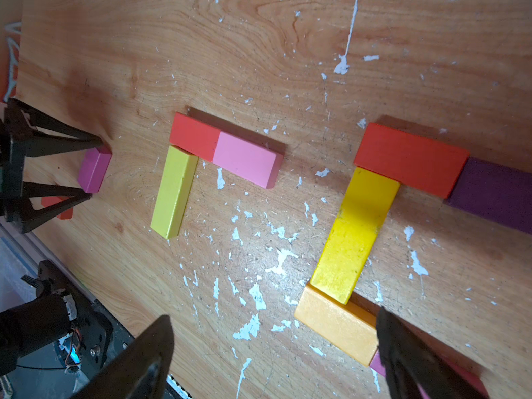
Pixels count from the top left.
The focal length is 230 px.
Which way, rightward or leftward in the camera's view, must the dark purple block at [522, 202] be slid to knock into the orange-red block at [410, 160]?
Leftward
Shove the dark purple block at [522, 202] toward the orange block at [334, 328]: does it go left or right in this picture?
Left
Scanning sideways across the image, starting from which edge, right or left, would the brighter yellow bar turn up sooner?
Right
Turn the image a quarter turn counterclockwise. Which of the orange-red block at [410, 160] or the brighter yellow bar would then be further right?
The brighter yellow bar
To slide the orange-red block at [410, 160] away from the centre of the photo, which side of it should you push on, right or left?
Left
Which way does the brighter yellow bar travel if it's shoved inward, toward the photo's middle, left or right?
Left
